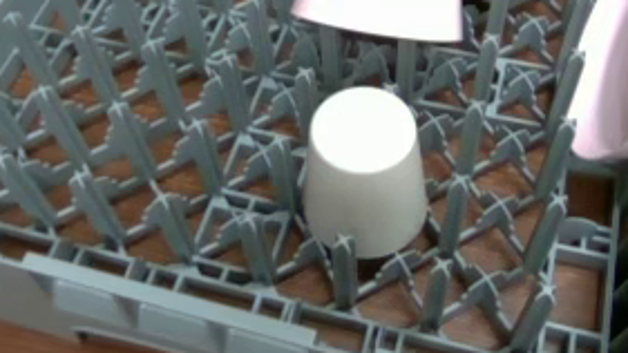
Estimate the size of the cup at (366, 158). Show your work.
Physical span ~ 10.2 cm
Edge pixels: (366, 88), (366, 258)
Apparent span = 258 - 88 = 170 px
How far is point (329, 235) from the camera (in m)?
0.428
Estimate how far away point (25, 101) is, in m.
0.541
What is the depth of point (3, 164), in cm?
42.9
